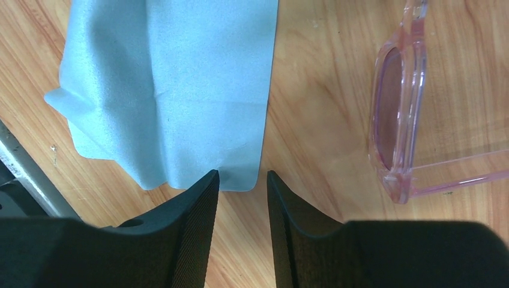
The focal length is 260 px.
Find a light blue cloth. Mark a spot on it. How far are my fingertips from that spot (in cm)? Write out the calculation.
Where the fingertips would meet: at (241, 176), depth ≈ 14.9 cm
Light blue cloth: at (159, 97), depth ≈ 13.9 cm
Ahead = object depth - fingertip depth = 13.9 - 14.9 = -1.0 cm
Right of the fingertips ≈ -4.4 cm
Down from the fingertips ≈ -4.4 cm
Straight-line distance = sqrt(ahead^2 + right^2 + down^2) = sqrt((-1.0)^2 + (-4.4)^2 + (-4.4)^2) = 6.3 cm
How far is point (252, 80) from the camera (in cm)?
13.0
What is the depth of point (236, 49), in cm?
12.6
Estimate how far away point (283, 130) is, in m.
0.140
